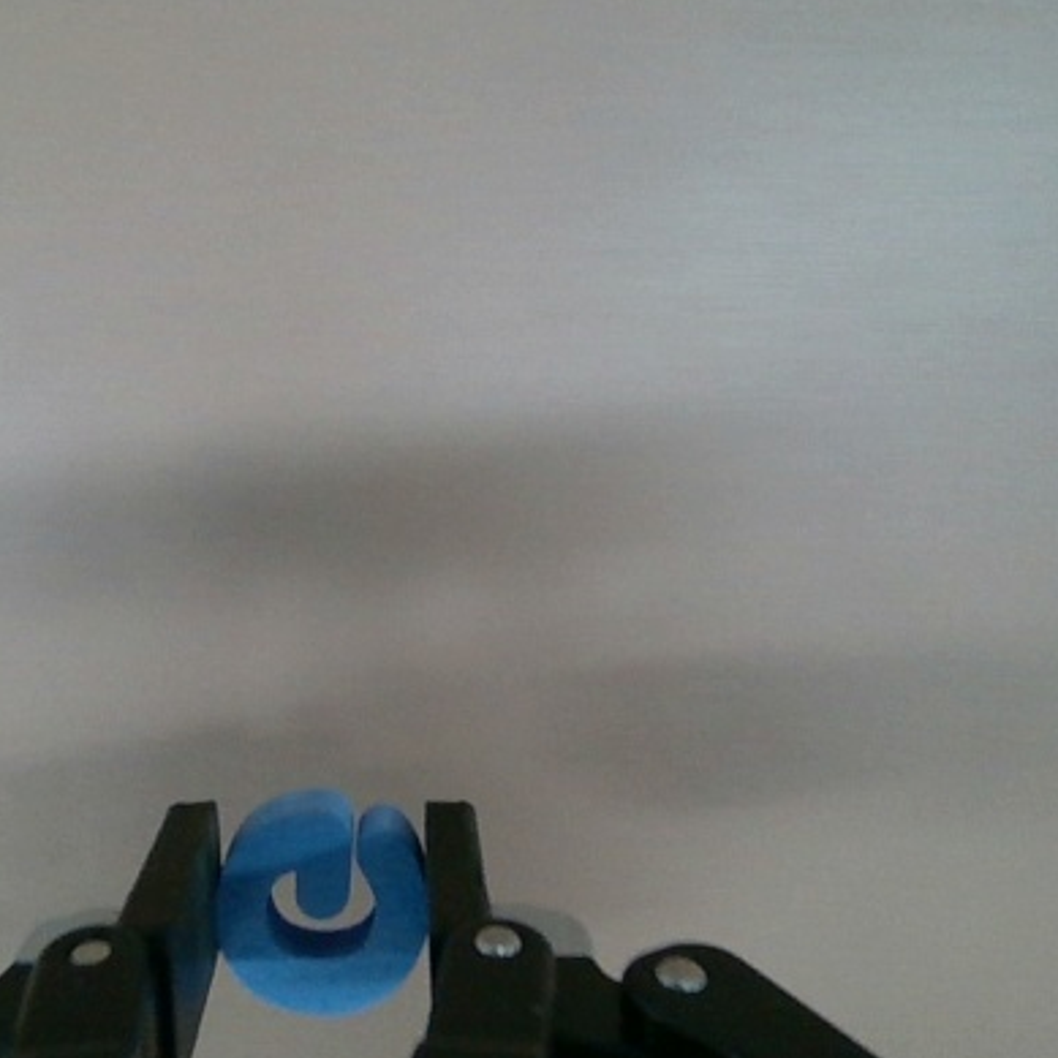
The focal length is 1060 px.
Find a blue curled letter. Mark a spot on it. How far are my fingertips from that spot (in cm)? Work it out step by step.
Where the fingertips would meet: pixel (320, 855), depth ≈ 16.4 cm
Blue curled letter: pixel (319, 972), depth ≈ 14.9 cm
Forward = object depth − fingertip depth = 14.9 − 16.4 = -1.5 cm
Right of the fingertips ≈ 0.1 cm
Down from the fingertips ≈ 1.1 cm
Straight-line distance = √(forward² + right² + down²) = √((-1.5)² + 0.1² + 1.1²) = 1.9 cm
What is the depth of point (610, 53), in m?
0.204
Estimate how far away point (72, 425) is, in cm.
22.7
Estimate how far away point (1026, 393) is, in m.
0.198
